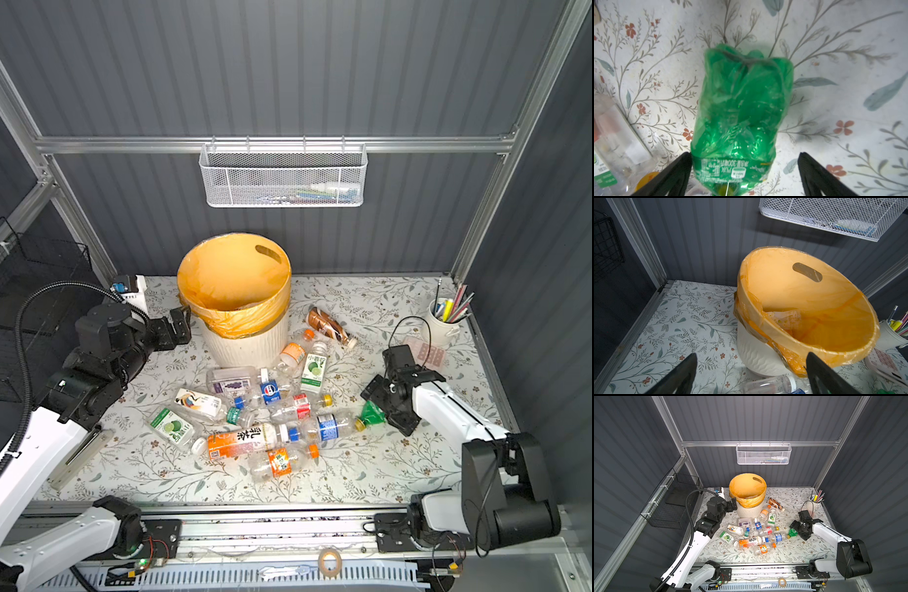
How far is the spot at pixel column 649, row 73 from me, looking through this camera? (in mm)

Around 129 millimetres

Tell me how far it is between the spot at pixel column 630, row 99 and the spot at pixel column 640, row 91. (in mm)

Around 25 millimetres

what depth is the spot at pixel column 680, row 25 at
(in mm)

Around 104 millimetres

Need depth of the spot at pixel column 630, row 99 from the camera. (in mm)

Around 150 millimetres

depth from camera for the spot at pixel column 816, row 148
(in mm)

Around 105 millimetres

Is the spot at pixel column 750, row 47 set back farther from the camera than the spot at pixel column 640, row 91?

No

